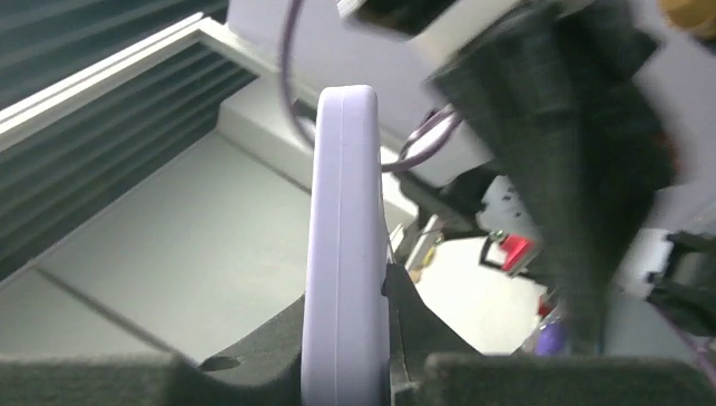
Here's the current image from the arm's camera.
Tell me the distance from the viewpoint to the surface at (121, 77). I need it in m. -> around 0.80 m
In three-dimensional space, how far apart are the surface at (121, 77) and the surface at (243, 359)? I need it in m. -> around 0.85 m
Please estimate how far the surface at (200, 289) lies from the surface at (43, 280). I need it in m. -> around 0.85 m
